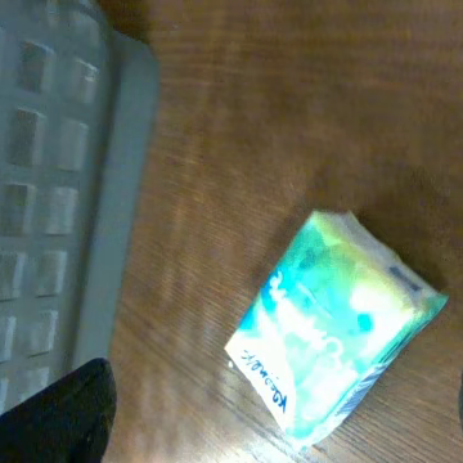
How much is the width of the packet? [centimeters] 5.2 centimetres
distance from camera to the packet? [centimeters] 14.2 centimetres
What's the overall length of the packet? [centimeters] 7.6 centimetres
